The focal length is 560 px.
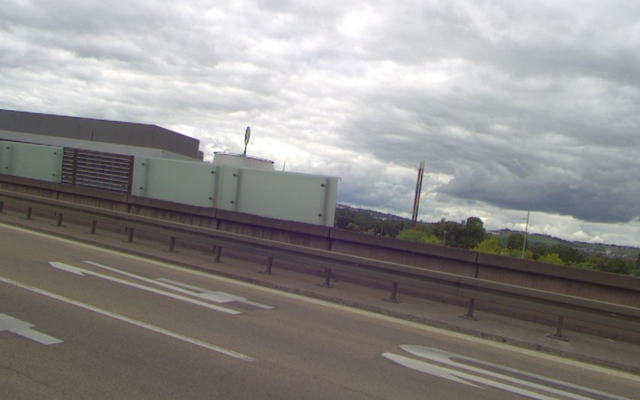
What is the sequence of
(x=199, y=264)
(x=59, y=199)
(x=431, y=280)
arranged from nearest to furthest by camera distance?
(x=431, y=280) → (x=199, y=264) → (x=59, y=199)

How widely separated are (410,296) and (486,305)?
4.59 ft

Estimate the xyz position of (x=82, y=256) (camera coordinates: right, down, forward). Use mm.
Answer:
(-4490, 1022, 10464)

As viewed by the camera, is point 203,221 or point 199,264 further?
point 203,221

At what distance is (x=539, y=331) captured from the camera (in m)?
8.68

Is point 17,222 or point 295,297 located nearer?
point 295,297

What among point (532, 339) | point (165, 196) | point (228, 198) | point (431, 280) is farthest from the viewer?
point (165, 196)

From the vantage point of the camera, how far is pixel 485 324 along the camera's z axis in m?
8.73

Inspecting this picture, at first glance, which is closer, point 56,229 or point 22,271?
point 22,271

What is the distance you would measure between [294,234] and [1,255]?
551 cm

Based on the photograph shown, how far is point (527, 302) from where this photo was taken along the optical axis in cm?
834

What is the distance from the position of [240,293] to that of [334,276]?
3021 millimetres

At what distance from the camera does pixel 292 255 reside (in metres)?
10.4

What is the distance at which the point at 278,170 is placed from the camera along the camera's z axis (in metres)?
12.4

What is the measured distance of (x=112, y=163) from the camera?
15.0 metres

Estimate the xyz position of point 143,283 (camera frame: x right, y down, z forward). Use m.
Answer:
(-2.70, 1.22, 8.47)

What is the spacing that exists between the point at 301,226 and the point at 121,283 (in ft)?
14.5

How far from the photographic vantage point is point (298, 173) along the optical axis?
12004 millimetres

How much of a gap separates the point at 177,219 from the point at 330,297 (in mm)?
5755

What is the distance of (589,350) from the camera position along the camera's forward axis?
25.6 ft

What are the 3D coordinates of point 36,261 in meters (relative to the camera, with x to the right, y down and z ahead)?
(-4.69, 0.98, 9.14)

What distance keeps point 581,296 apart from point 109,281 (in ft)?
24.4

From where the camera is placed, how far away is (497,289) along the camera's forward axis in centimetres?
856
